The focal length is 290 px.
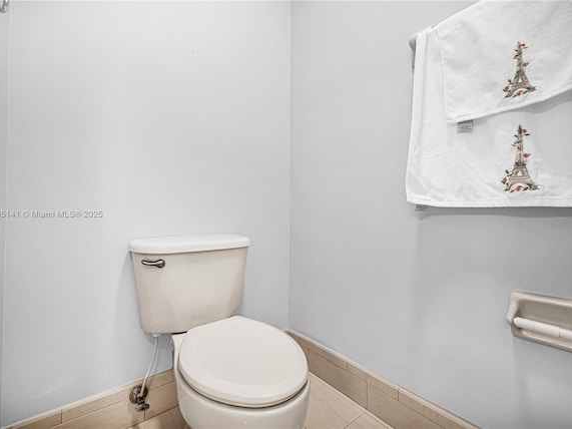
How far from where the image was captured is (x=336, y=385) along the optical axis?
127 cm

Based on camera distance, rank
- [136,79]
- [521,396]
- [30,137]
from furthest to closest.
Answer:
[136,79]
[30,137]
[521,396]

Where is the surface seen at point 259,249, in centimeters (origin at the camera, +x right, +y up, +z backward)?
(-13, -17, -144)

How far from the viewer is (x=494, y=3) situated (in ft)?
2.40

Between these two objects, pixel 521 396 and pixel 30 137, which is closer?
pixel 521 396

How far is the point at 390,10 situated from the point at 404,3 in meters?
0.05

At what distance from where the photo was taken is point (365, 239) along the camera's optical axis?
1.16 metres

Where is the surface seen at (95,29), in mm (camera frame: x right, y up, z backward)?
(-665, 648, -1041)

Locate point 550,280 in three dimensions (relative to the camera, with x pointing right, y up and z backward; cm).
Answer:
(67, -17, -72)

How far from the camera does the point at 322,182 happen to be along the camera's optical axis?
135 centimetres

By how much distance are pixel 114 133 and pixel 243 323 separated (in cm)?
83

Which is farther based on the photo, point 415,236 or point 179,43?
point 179,43

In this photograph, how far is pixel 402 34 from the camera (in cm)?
103

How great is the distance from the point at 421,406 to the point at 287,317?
74cm

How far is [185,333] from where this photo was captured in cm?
107

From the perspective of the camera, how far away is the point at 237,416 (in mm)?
670

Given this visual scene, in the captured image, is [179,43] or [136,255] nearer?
[136,255]

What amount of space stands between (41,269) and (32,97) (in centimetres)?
55

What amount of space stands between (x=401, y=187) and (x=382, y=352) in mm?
631

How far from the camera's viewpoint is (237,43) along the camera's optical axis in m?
1.36

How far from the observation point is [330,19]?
1.31 m

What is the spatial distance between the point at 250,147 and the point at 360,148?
52cm

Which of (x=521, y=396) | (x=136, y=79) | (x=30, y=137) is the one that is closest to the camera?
(x=521, y=396)
